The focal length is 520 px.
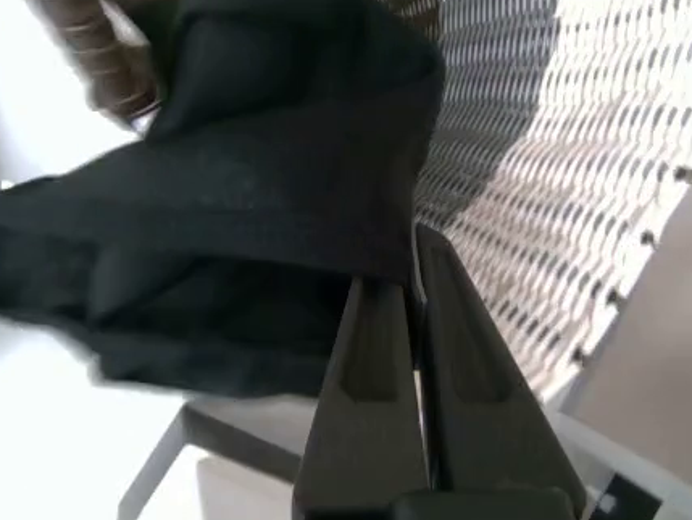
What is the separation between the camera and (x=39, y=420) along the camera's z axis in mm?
594

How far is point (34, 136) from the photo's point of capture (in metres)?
0.538

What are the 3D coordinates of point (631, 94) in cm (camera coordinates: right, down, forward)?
(16.4, -9.5, 29.4)

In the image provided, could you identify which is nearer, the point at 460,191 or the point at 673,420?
the point at 460,191

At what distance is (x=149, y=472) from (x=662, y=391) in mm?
722

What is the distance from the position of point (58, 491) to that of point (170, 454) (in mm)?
149

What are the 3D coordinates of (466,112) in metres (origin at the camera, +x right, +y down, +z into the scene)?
(0.102, -0.124, 0.437)

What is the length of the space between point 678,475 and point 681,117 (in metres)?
0.651

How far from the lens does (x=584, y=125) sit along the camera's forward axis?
0.322 meters

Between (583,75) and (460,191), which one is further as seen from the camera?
(460,191)

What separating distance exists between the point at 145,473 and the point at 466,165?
509 millimetres

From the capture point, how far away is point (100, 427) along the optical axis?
24.40 inches

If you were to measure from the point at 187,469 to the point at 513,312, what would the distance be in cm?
40.8

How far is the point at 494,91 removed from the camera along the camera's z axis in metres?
0.411

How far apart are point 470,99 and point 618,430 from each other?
2.028ft

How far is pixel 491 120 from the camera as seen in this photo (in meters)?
0.406

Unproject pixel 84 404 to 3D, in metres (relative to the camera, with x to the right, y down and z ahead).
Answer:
(-0.299, 0.165, 0.606)

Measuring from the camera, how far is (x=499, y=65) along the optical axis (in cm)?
41.0

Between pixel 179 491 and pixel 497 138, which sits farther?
pixel 179 491

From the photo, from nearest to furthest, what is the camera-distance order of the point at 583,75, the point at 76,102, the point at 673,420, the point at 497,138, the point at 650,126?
1. the point at 650,126
2. the point at 583,75
3. the point at 497,138
4. the point at 76,102
5. the point at 673,420

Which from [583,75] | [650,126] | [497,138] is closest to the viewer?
[650,126]

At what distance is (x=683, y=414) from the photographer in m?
0.735

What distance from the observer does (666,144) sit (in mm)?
262
